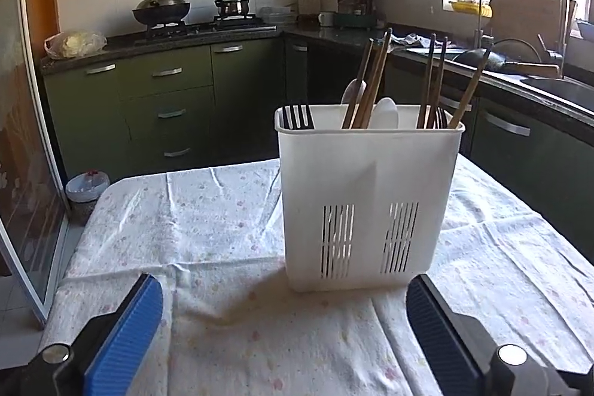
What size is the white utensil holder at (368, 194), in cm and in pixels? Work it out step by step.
True span ≈ 13.3 cm
Edges: (282, 199), (449, 191)
Span in pixels = √((449 − 282)² + (199 − 191)²) = 167 px
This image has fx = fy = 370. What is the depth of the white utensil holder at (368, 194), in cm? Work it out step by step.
Depth = focal length × true span / span in pixels = 370 × 13.3 / 167 = 29.5 cm
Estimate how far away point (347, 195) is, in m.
0.28
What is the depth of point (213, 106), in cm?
188.0
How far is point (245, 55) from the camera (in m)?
1.81
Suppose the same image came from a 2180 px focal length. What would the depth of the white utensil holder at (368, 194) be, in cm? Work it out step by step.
Depth = focal length × true span / span in pixels = 2180 × 13.3 / 167 = 173.6 cm
